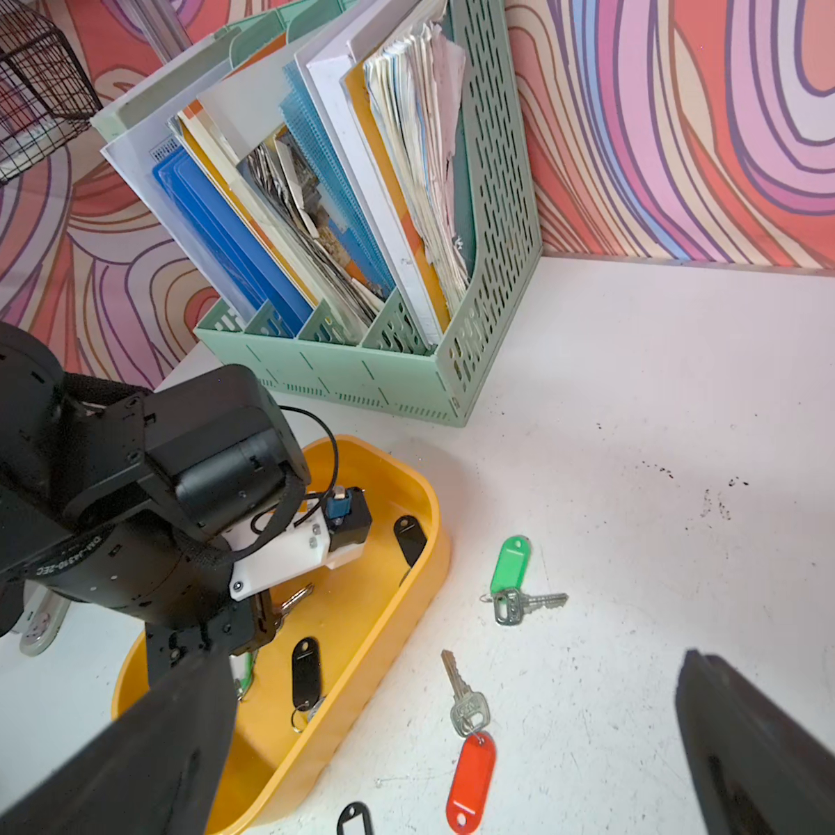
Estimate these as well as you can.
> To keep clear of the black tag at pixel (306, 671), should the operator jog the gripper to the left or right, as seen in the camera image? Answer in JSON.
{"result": "right"}
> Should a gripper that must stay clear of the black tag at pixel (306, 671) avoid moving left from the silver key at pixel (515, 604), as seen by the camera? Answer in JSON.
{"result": "yes"}
